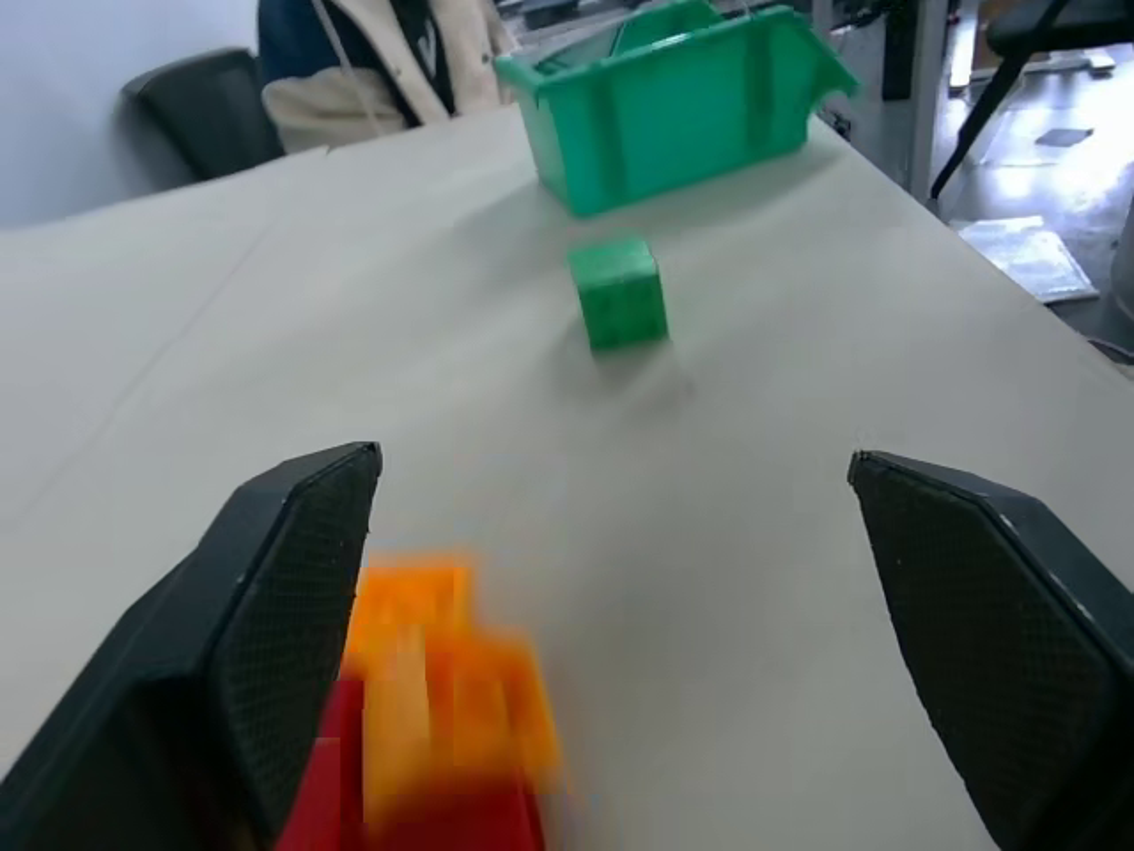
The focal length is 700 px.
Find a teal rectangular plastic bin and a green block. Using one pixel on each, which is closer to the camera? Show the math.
Teal rectangular plastic bin: pixel (608, 140), depth ≈ 37.3 cm
Green block: pixel (615, 275), depth ≈ 27.3 cm
Depths: 27.3 < 37.3
Closer to the camera: green block
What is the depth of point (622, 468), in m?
0.234
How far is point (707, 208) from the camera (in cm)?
39.7
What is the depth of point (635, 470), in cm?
23.2
